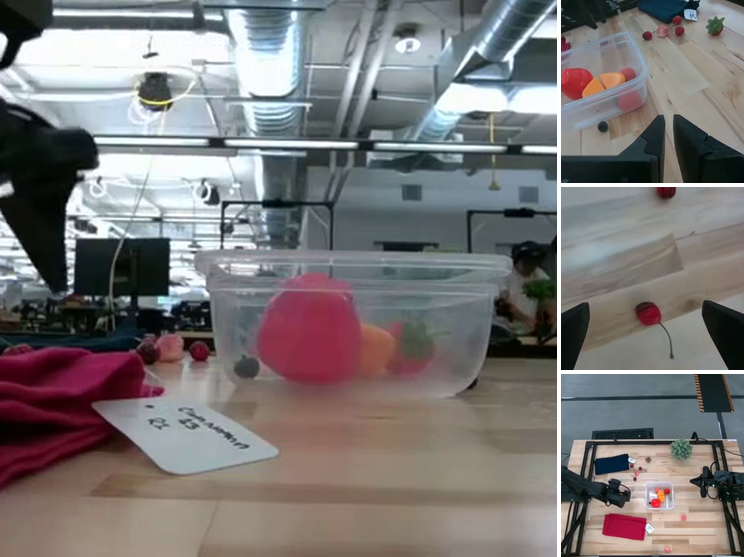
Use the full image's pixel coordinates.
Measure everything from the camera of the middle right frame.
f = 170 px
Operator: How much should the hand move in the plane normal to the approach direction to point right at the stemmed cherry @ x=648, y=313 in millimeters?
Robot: right: 5 millimeters; down: 21 millimeters
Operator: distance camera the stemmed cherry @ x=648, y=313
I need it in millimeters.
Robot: approximately 144 millimeters
